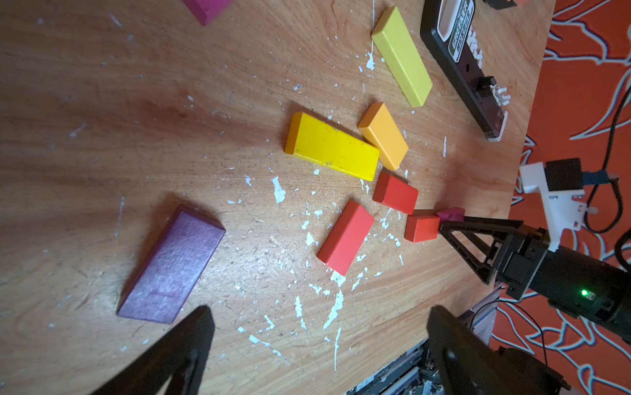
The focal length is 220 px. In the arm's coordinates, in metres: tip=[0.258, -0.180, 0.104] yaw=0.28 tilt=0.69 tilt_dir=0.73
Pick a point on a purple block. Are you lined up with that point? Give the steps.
Purple block: at (171, 267)
Spot straight below the gripper: (248, 245)
Gap right in the picture ≈ -0.049 m
Gap up in the picture ≈ 0.005 m, ignoring height (the point only appears below the landing spot because of the viewpoint)
Picture right, in the arm's axes = (cos(yaw), sin(yaw)) = (cos(0.28), sin(0.28)) = (0.961, 0.276)
Picture up, in the arm's axes = (-sin(yaw), cos(yaw)) = (-0.276, 0.961)
Move = gap right × picture right + gap up × picture up = -0.049 × (0.961, 0.276) + 0.005 × (-0.276, 0.961) = (-0.048, -0.009) m
Goal = tip + move = (0.258, -0.180) + (-0.048, -0.009) = (0.210, -0.189) m
Length of the move = √((-0.048)² + (-0.009)²) = 0.049 m
Lined up (within 0.02 m)? 0.049 ≥ 0.02, so no
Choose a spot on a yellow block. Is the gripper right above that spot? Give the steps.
Yellow block: at (332, 147)
Spot straight below the gripper: (248, 245)
Gap right in the picture ≈ 0.066 m
Gap up in the picture ≈ 0.066 m
Picture right, in the arm's axes = (cos(yaw), sin(yaw)) = (cos(0.28), sin(0.28)) = (0.961, 0.276)
Picture up, in the arm's axes = (-sin(yaw), cos(yaw)) = (-0.276, 0.961)
Move = gap right × picture right + gap up × picture up = 0.066 × (0.961, 0.276) + 0.066 × (-0.276, 0.961) = (0.045, 0.082) m
Goal = tip + move = (0.258, -0.180) + (0.045, 0.082) = (0.303, -0.098) m
Length of the move = √(0.045² + 0.082²) = 0.094 m
Lined up (within 0.02 m)? 0.094 ≥ 0.02, so no
